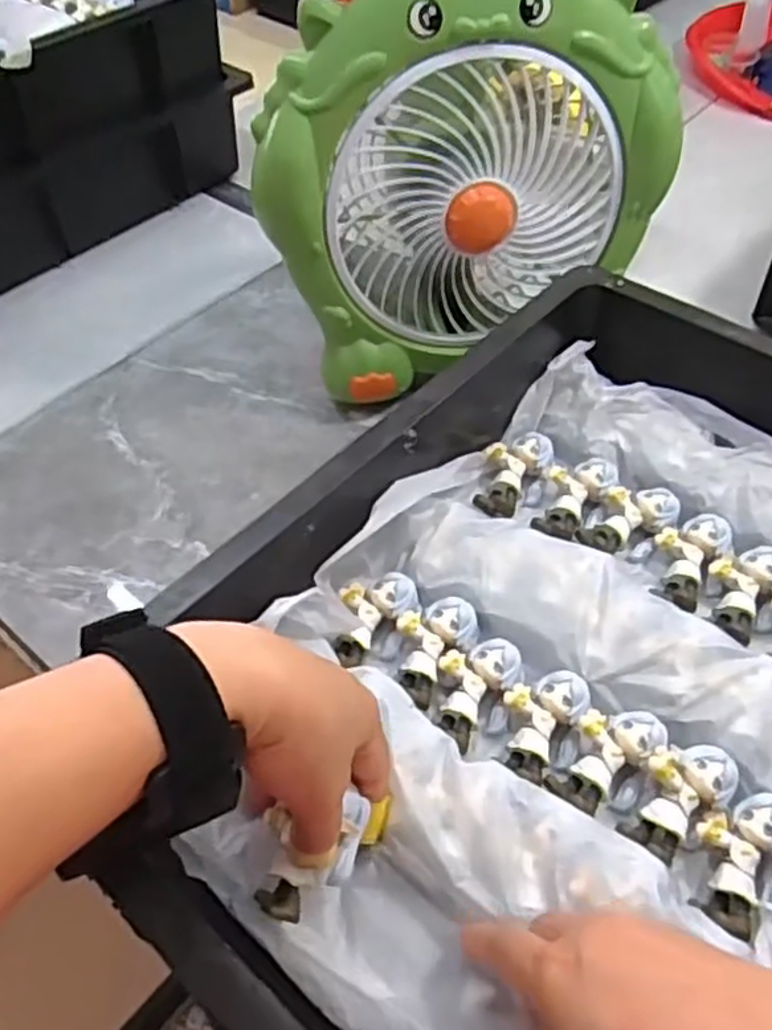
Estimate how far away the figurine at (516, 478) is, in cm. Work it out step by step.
Endpoints: (540, 433), (483, 512)
True size ≈ 5.9 cm
Size in pixels = √((540 − 483)² + (512 − 433)²) = 97 px
Focal length ≈ 830 px
Depth = focal length × true size ÷ size in pixels = 830 × 5.9 ÷ 97 = 50.5 cm
